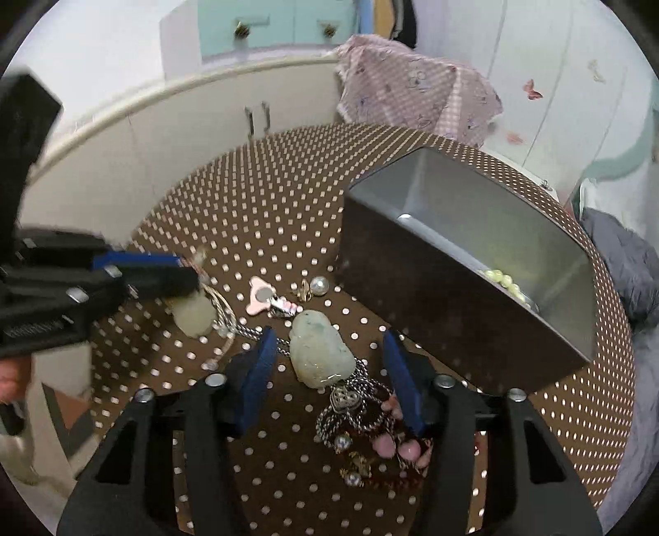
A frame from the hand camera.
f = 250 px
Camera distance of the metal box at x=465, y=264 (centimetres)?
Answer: 8.8
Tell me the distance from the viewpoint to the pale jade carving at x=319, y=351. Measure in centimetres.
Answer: 12.0
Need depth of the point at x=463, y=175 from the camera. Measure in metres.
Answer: 0.147
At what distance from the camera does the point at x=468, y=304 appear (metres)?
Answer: 0.096
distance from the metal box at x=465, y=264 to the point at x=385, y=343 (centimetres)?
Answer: 5.1
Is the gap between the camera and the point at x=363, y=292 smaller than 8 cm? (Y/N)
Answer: N
